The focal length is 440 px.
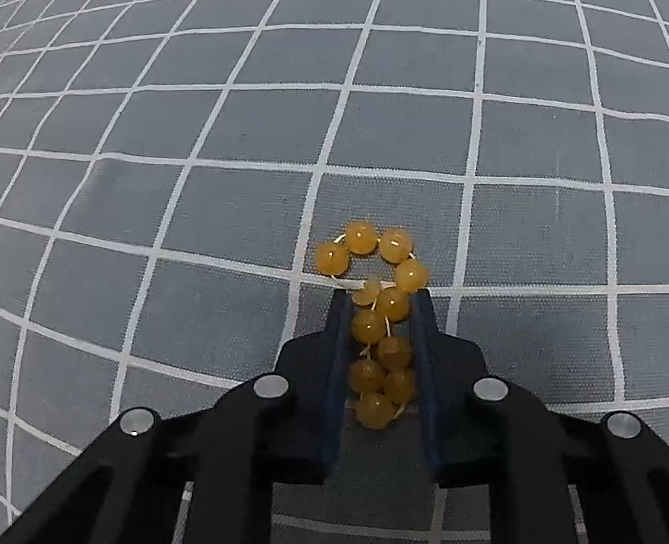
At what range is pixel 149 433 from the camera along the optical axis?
0.230 feet

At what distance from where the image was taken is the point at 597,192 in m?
0.126

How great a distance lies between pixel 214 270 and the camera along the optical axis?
0.135 meters

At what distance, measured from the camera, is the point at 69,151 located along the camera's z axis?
6.40 inches

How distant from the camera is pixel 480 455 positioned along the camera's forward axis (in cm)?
6.9

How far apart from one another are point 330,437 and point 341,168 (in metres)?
0.092

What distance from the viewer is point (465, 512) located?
4.03 inches

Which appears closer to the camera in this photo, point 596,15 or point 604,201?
point 604,201

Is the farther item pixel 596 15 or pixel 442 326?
pixel 596 15

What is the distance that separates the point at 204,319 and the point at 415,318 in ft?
0.208

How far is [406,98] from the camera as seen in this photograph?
149 millimetres

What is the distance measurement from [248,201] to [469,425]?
100mm

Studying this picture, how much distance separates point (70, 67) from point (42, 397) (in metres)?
0.169

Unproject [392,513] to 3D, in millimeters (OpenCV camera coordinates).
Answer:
(13, 66, 105)

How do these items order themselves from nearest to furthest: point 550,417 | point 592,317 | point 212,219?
point 550,417 < point 592,317 < point 212,219

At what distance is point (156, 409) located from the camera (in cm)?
12.2

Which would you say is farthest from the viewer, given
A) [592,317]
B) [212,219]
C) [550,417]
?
[212,219]

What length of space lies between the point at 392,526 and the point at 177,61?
197 millimetres

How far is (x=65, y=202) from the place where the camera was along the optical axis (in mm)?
152

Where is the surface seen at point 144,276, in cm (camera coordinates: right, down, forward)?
(-6.4, 0.3, 13.7)

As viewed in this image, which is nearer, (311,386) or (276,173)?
(311,386)

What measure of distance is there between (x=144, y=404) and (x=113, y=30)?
7.74 inches

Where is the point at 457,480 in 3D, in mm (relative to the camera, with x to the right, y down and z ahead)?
(20, 38, 70)
